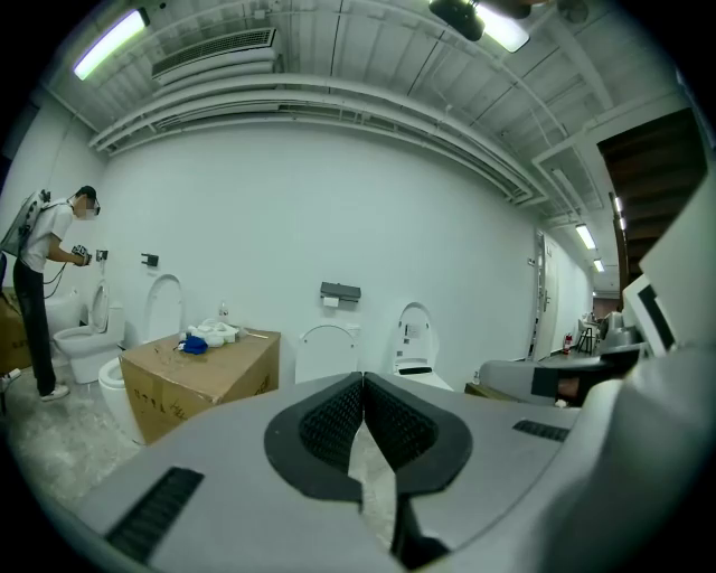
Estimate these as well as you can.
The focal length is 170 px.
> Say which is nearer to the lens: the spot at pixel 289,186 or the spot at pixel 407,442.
The spot at pixel 407,442.
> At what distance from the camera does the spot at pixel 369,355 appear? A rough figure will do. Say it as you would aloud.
One hundred thirty-one centimetres.
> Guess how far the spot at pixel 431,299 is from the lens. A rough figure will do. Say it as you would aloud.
One hundred forty-two centimetres.
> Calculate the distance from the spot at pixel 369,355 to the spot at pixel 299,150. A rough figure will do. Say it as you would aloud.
One hundred eighty-seven centimetres.
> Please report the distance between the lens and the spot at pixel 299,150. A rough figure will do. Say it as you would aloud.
One hundred twenty-one centimetres.
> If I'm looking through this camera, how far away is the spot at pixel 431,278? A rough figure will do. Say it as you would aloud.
One hundred forty-two centimetres.
